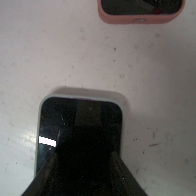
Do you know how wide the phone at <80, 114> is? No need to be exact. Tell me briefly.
To fit around the phone at <80, 114>, the fingers should spread 3 inches.
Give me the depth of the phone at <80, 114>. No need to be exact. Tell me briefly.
Relative to the camera, the phone at <80, 114> sits at a depth of 4 inches.
